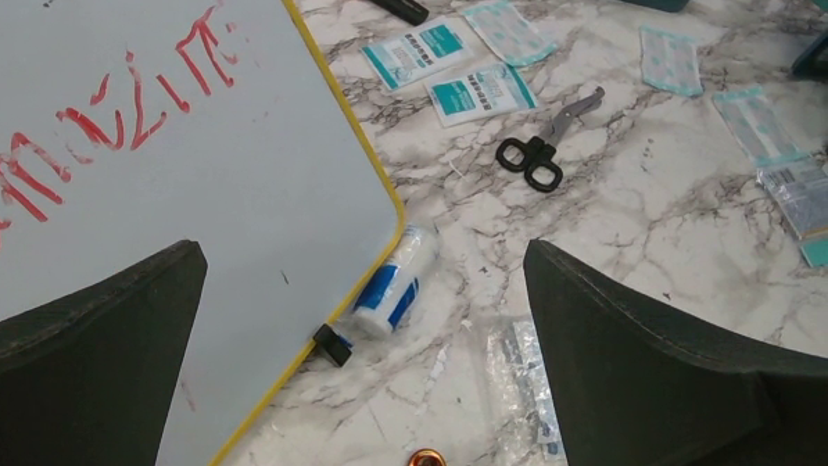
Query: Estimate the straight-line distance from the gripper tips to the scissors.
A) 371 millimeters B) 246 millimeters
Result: A) 371 millimeters
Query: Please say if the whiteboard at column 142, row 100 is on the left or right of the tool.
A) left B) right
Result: A) left
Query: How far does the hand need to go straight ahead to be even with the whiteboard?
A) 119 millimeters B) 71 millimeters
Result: A) 119 millimeters
